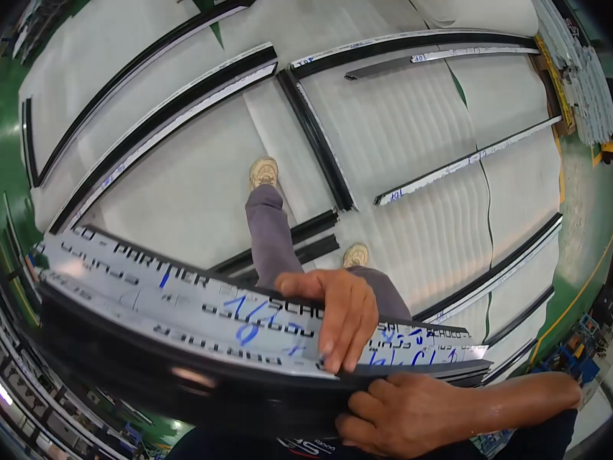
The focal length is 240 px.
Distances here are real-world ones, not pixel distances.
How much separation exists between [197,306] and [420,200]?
1.111 metres

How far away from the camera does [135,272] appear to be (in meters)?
0.187

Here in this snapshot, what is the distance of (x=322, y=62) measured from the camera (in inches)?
33.63

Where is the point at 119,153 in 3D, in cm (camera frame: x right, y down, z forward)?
(-98.5, -41.6, 90.9)

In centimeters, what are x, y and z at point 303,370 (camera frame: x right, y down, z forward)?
(-0.2, 13.3, 19.6)

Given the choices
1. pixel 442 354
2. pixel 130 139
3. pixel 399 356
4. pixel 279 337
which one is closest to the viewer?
pixel 279 337

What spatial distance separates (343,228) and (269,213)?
396mm

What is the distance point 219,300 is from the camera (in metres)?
0.223

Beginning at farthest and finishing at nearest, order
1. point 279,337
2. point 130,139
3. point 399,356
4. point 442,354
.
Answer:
point 130,139 > point 442,354 > point 399,356 > point 279,337

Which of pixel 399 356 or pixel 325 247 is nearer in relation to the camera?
pixel 399 356

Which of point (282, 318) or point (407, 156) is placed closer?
point (282, 318)

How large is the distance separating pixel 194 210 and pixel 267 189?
396 millimetres

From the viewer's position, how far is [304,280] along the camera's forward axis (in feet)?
0.879

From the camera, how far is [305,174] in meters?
1.020

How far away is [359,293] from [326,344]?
77 mm

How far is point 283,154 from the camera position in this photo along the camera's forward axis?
0.995 meters

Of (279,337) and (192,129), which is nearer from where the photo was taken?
(279,337)

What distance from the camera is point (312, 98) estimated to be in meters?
0.932

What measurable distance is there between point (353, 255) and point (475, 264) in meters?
0.861

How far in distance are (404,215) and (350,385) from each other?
3.317 feet

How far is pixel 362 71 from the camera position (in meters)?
0.873

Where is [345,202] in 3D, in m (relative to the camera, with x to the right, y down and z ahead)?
(0.172, -0.120, 1.031)

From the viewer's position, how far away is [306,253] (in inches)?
43.91
